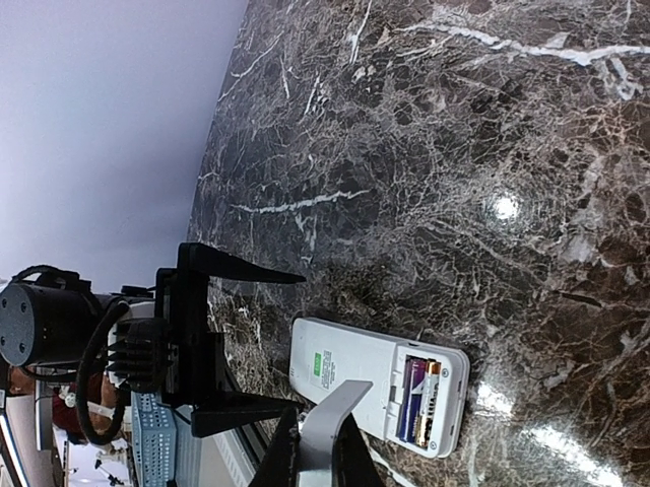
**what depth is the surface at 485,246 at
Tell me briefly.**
It's roughly 14.5 cm from the lens.

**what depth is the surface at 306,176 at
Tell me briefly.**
It's roughly 29.4 cm from the lens.

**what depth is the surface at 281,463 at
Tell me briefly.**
It's roughly 6.4 cm from the lens.

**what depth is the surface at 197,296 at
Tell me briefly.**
It's roughly 23.2 cm from the lens.

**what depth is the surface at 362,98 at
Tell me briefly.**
It's roughly 23.8 cm from the lens.

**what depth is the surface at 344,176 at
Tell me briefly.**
It's roughly 24.5 cm from the lens.

